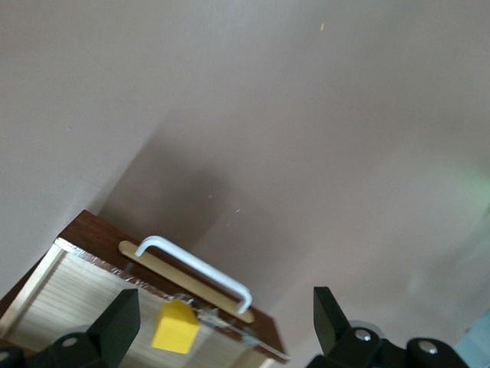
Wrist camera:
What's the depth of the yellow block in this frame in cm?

36.8 centimeters

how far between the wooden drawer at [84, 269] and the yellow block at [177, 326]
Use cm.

14.1 centimeters

